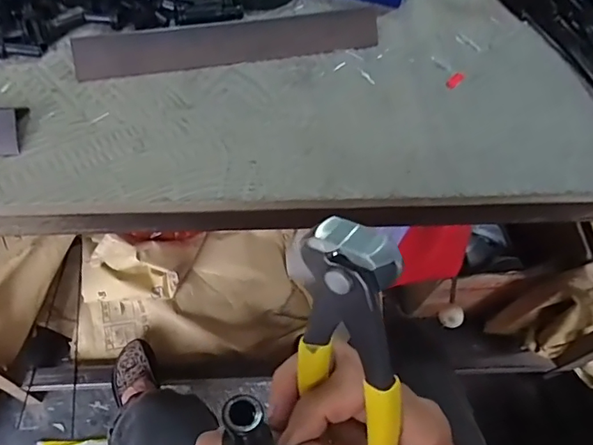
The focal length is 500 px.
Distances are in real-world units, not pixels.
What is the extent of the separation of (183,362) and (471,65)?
790 millimetres

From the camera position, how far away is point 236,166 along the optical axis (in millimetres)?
413

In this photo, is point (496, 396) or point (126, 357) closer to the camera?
point (126, 357)

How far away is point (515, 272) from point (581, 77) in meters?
0.614

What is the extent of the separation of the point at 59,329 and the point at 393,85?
0.959 metres

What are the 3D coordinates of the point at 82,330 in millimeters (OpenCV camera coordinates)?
(-448, 226, 989)

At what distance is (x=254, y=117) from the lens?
1.458 ft

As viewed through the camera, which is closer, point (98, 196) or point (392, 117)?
point (98, 196)

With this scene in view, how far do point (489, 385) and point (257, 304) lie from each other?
0.546 meters

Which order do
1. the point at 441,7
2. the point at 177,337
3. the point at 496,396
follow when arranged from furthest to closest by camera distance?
1. the point at 496,396
2. the point at 177,337
3. the point at 441,7

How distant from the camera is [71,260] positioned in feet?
3.444

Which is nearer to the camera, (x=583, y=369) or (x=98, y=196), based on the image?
(x=98, y=196)

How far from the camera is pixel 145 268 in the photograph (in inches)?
40.04

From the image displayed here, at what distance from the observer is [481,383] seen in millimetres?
1148

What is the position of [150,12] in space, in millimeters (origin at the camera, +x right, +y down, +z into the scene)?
(-143, -201, 485)

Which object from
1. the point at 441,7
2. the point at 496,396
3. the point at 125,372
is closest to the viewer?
the point at 441,7

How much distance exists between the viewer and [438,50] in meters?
0.530

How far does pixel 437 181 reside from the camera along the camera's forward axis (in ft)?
1.419

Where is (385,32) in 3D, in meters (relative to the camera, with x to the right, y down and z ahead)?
(0.087, -0.190, 0.534)

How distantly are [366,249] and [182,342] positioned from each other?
3.121 feet

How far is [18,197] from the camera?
36.4 cm

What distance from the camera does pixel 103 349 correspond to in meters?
0.988

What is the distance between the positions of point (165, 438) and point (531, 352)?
0.864 m
